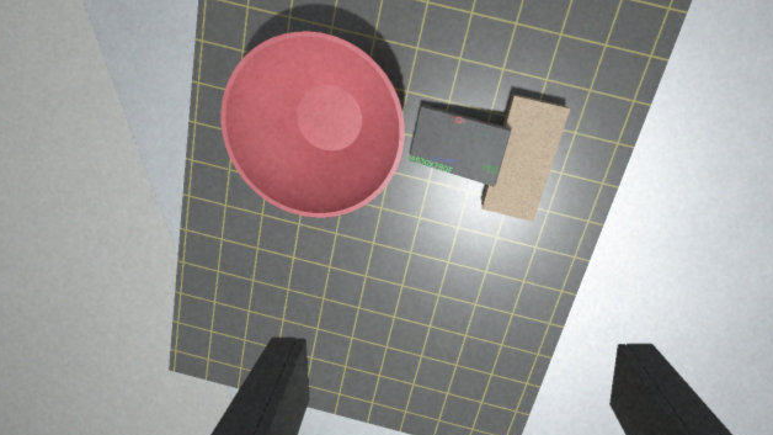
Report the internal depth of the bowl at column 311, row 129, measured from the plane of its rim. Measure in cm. 5.2
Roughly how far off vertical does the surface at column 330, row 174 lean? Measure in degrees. 42
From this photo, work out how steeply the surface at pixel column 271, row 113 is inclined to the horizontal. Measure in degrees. 48
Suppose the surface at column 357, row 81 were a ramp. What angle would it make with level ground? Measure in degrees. 48
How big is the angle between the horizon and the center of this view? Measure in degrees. 66
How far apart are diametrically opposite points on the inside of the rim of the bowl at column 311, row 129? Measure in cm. 13.8
